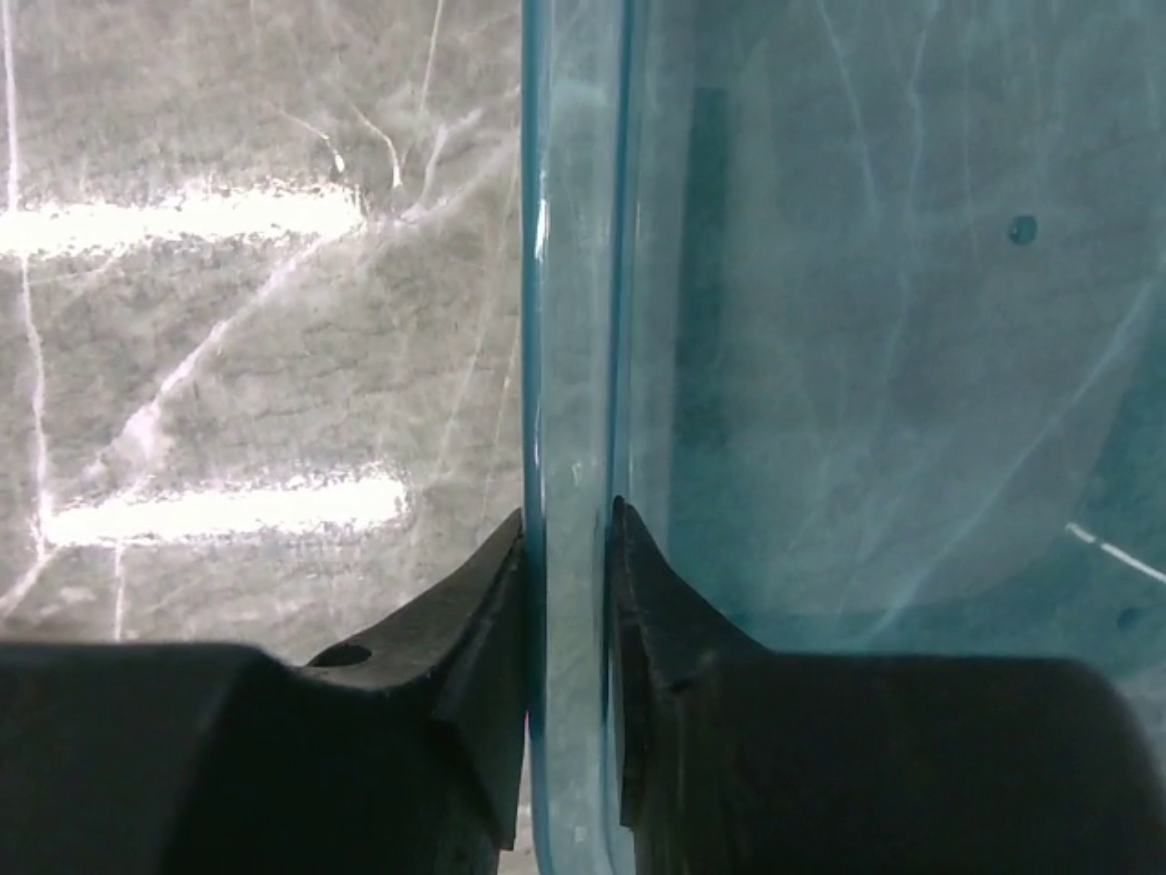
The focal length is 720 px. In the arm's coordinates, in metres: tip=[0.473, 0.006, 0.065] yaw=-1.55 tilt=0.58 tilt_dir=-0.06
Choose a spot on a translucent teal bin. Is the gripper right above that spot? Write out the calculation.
Translucent teal bin: at (844, 318)
Spot straight below the gripper: (570, 448)
Gap right in the image ≈ 0.074 m
Gap up in the image ≈ 0.034 m
Image right, in the arm's axes = (cos(yaw), sin(yaw)) = (cos(-1.55), sin(-1.55)) = (0.021, -1.000)
Image up, in the arm's axes = (-sin(yaw), cos(yaw)) = (1.000, 0.021)
Move = gap right × image right + gap up × image up = 0.074 × (0.021, -1.000) + 0.034 × (1.000, 0.021) = (0.036, -0.073) m
New position = tip + move = (0.473, 0.006) + (0.036, -0.073) = (0.509, -0.067) m
Distance to move = √(0.036² + (-0.073)²) = 0.081 m
Lined up (within 0.02 m)? 0.081 ≥ 0.02, so no
